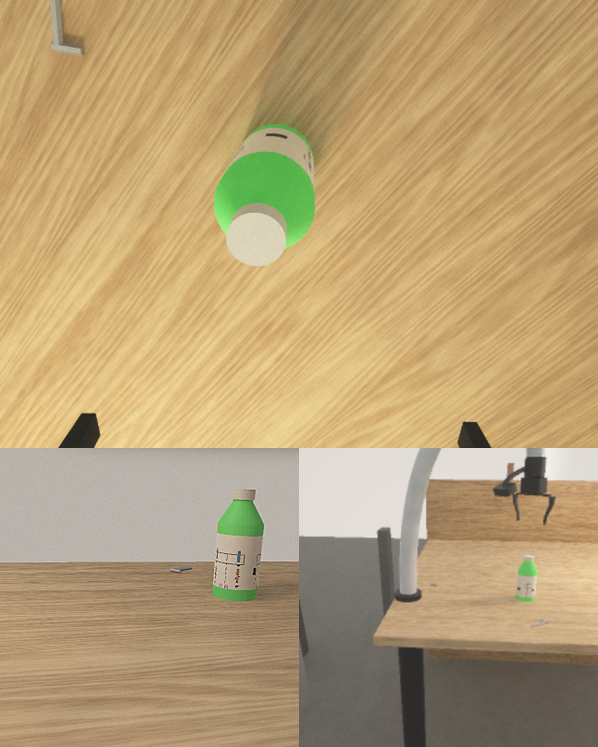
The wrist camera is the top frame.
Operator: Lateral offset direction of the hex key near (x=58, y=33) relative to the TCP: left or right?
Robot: left
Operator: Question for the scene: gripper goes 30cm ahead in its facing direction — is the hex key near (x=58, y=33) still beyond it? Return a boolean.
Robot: false
